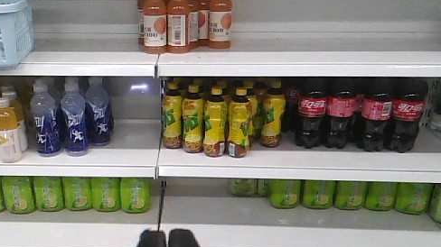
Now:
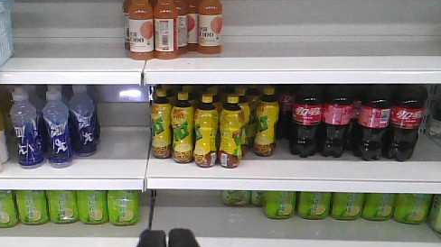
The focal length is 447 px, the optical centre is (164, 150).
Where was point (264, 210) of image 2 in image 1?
[270, 200]
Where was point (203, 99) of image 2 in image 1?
[213, 91]
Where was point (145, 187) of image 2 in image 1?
[157, 174]
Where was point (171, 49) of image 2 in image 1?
[183, 43]
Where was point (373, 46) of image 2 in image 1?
[376, 42]
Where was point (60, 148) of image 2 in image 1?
[76, 137]
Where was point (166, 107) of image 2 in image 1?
[177, 99]
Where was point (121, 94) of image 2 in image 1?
[134, 87]
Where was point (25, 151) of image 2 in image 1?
[44, 140]
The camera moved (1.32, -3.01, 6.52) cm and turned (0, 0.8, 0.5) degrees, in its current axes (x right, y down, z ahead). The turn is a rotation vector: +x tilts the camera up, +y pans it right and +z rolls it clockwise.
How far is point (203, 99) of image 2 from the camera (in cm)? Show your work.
In image 1: (213, 91)
Lens distortion: small
Corrected for the turn = (213, 91) rotated by (0, -0.8, -0.5) degrees = (206, 91)
Shift in y = 91 - 99 = -8 px, too small to triangulate
Estimated depth ≈ 118.7 cm
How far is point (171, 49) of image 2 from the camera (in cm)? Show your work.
In image 1: (183, 43)
Lens distortion: small
Corrected for the turn = (183, 43) rotated by (0, -0.8, -0.5) degrees = (176, 43)
Shift in y = 43 - 49 = -6 px, too small to triangulate
Estimated depth ≈ 117.3 cm
